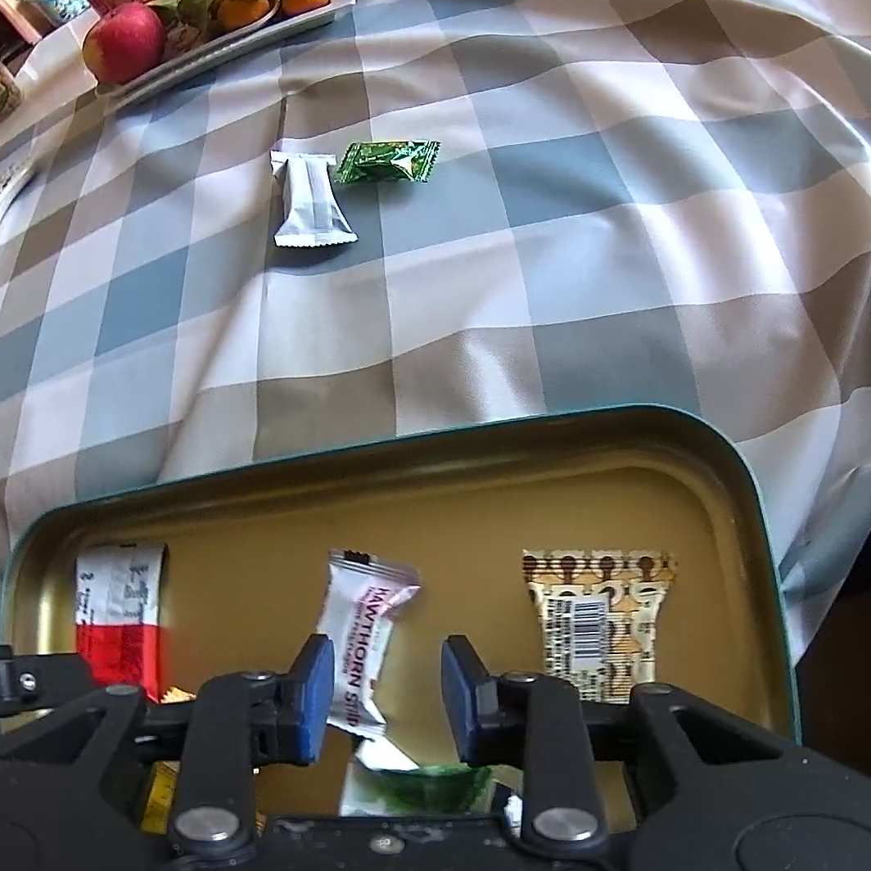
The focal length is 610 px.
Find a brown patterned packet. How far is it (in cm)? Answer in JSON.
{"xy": [599, 616], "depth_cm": 18.1}
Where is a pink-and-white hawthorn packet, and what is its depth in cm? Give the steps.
Pixel: (366, 627)
Edge pixels: (337, 727), (378, 558)
Size in the image = sqrt((378 - 337)^2 + (727 - 558)^2) = 174 px
True size ≈ 6.2 cm
Distance from the camera = focal length * true size / size in the image = 610 * 6.2 / 174 = 21.7 cm
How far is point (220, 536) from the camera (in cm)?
24.8
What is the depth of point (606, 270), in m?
0.245
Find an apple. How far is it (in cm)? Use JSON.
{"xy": [123, 31], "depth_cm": 35.5}
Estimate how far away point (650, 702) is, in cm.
8.3
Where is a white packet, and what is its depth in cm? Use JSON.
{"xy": [309, 199], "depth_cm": 28.3}
